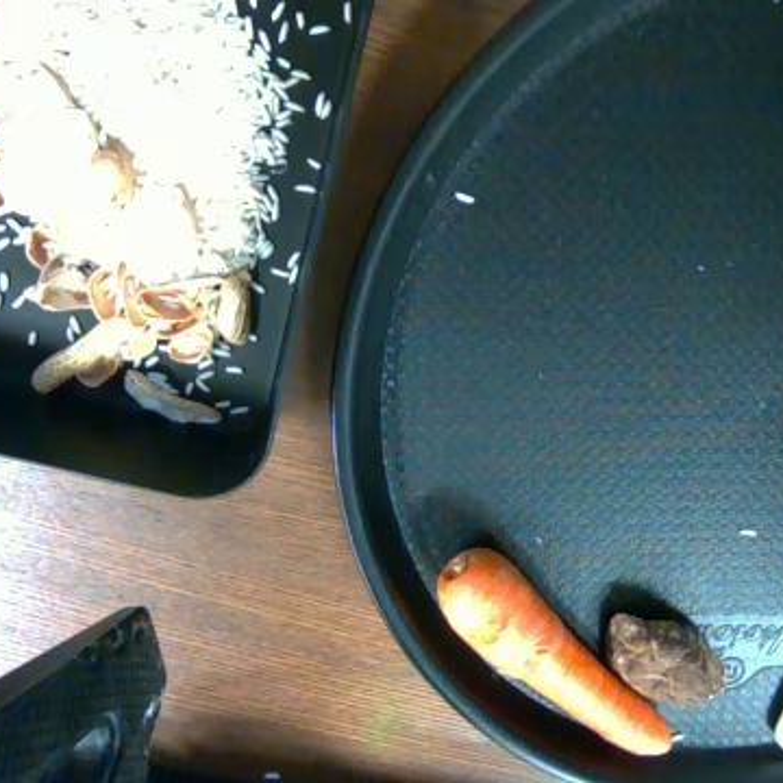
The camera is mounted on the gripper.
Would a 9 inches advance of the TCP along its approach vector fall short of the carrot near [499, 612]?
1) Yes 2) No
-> 2) No
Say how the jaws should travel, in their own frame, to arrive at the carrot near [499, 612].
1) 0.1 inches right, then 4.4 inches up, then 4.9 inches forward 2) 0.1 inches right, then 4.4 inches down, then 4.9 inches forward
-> 2) 0.1 inches right, then 4.4 inches down, then 4.9 inches forward
